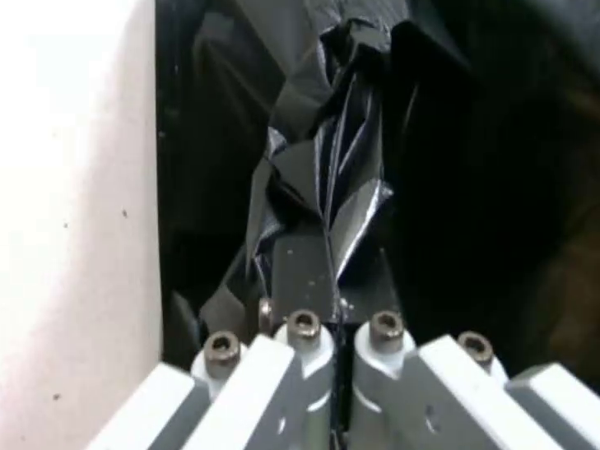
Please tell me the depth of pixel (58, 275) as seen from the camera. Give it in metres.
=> about 0.259 m
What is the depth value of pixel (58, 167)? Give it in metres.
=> about 0.246 m
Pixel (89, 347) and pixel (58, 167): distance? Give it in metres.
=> about 0.099 m
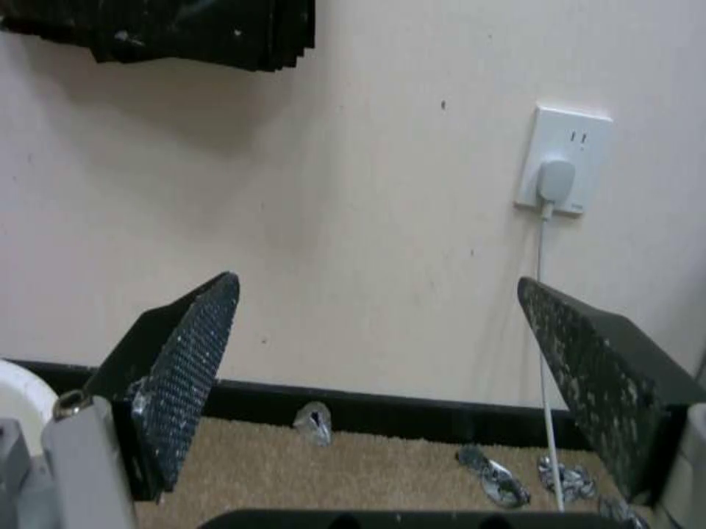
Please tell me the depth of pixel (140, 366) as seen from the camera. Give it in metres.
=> about 0.076 m
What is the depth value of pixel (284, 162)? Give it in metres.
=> about 0.399 m
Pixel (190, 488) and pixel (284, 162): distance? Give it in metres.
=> about 0.337 m
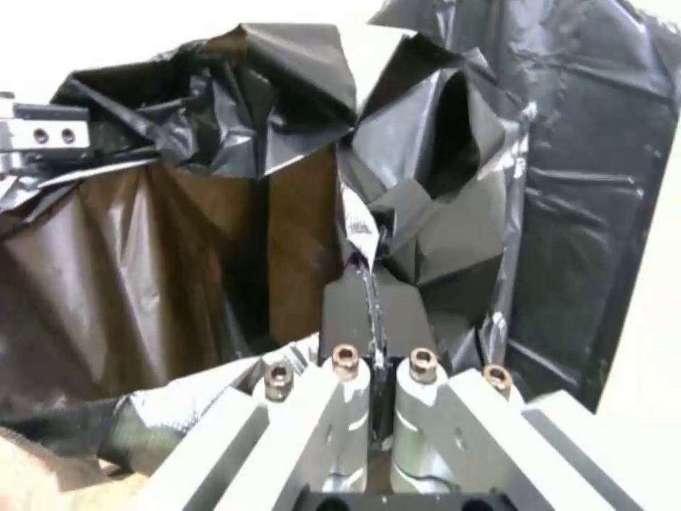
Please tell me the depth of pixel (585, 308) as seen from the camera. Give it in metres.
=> about 0.287 m
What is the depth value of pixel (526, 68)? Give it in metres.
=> about 0.286 m
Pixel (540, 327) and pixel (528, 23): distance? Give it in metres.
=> about 0.195 m
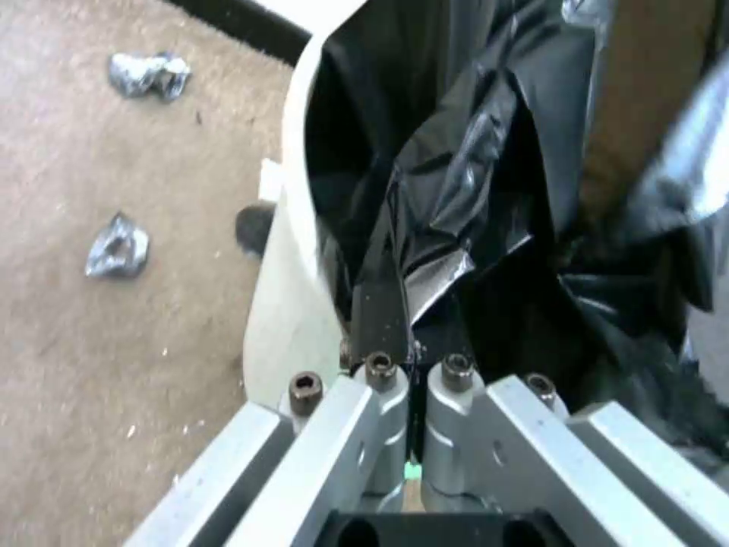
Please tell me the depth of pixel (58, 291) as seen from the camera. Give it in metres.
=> about 0.281 m
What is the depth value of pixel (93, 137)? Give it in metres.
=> about 0.338 m
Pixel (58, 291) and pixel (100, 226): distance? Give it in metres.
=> about 0.052 m
